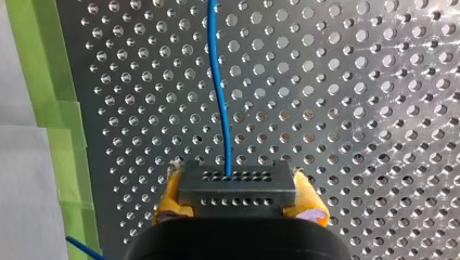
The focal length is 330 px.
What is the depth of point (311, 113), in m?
0.28
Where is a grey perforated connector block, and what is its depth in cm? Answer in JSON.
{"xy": [253, 193], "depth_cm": 11.3}
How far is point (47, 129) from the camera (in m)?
0.33
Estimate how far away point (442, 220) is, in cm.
28.2
